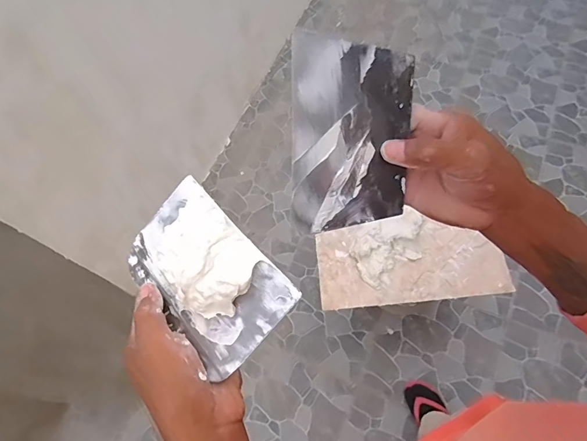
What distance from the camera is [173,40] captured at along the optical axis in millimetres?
1552

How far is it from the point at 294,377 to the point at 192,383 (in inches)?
45.32

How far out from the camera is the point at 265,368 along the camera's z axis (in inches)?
52.79

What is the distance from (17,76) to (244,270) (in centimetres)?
98.5

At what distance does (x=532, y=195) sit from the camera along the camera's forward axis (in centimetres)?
30.0

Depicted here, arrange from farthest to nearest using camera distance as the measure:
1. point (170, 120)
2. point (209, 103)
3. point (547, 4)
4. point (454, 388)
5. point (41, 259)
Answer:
1. point (547, 4)
2. point (209, 103)
3. point (170, 120)
4. point (454, 388)
5. point (41, 259)

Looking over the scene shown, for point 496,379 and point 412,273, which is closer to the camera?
point 412,273

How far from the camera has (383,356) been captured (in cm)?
132.7

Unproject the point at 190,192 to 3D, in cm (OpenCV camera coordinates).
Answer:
(-8.3, -2.2, 32.4)

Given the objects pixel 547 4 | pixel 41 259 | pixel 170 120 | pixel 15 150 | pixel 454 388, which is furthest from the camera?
pixel 547 4

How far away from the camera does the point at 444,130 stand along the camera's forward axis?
0.29 m

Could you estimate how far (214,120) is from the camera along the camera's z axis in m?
1.74

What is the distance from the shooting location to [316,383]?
4.327 feet

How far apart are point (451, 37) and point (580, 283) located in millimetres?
1955

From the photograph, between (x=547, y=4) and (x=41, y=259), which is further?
(x=547, y=4)

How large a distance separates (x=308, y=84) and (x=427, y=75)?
1861 mm

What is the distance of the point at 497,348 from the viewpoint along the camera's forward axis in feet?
4.27

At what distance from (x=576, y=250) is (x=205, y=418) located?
30.8 cm

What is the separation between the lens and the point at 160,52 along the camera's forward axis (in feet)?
4.98

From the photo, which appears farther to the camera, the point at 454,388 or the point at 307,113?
the point at 454,388

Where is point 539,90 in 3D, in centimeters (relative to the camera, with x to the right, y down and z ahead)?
(108.5, -57.3, 176.3)

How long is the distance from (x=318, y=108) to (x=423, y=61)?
1.92m

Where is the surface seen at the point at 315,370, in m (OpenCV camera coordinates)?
(0.073, 0.500, 1.336)
